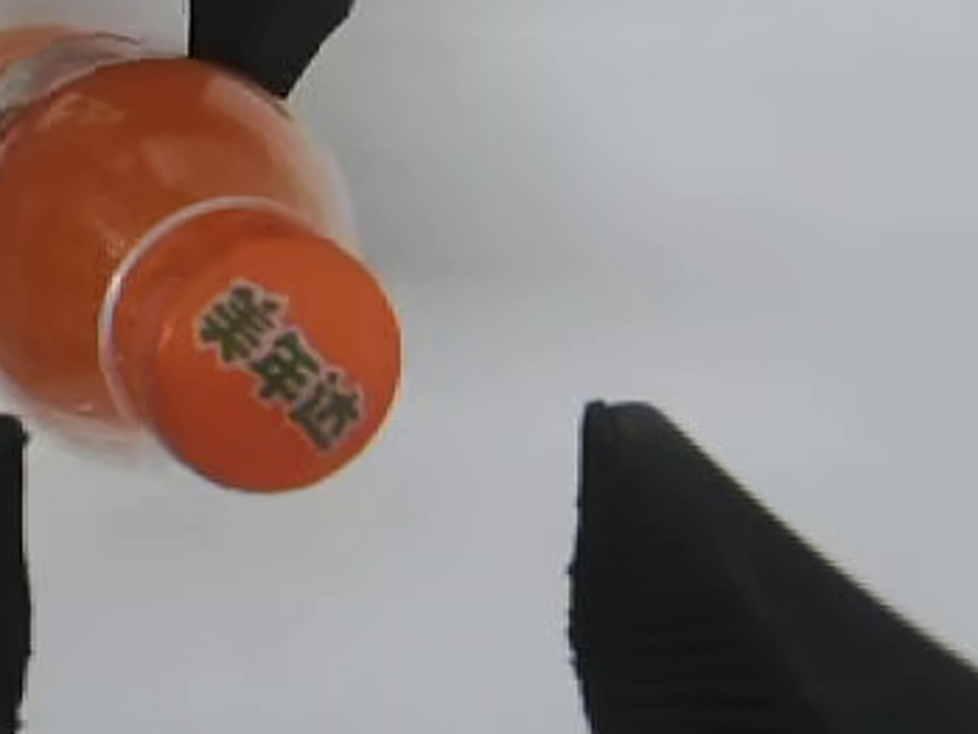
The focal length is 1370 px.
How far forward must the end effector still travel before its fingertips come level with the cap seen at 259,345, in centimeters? 3.0 centimeters.
